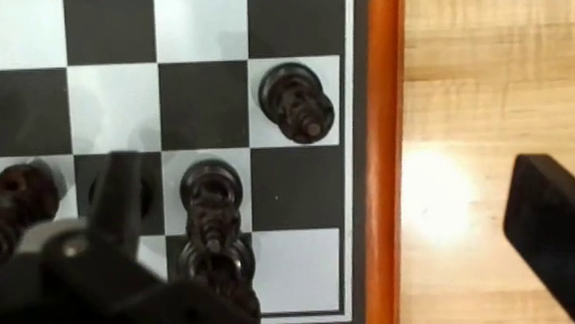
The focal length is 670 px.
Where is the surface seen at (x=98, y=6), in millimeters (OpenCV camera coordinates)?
(-80, -66, 277)

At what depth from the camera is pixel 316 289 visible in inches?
12.64

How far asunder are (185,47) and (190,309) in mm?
208

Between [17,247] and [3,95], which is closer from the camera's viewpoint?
[17,247]

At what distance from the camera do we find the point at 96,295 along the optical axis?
100mm

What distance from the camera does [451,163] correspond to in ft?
1.090

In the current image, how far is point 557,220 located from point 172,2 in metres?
0.186

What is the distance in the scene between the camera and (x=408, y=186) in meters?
0.332

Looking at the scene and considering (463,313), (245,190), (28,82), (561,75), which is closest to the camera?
(28,82)

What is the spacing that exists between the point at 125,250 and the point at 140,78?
176 mm

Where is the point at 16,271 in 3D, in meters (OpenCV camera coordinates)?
(-0.046, 0.019, 0.111)

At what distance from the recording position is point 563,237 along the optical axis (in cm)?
14.6

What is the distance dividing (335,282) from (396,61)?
0.104 meters

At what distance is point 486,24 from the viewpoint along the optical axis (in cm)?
31.7

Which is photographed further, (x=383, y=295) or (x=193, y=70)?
(x=383, y=295)

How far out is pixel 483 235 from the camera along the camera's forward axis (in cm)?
34.5

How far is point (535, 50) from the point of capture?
323 millimetres

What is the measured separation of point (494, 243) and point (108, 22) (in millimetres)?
212

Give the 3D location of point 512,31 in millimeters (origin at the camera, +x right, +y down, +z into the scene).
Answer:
(102, -60, 319)

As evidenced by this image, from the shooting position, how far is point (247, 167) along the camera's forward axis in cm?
30.3

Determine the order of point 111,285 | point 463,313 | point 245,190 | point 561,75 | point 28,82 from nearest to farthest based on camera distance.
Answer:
point 111,285 → point 28,82 → point 245,190 → point 561,75 → point 463,313

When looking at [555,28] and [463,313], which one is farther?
[463,313]

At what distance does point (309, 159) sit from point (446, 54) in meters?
0.080
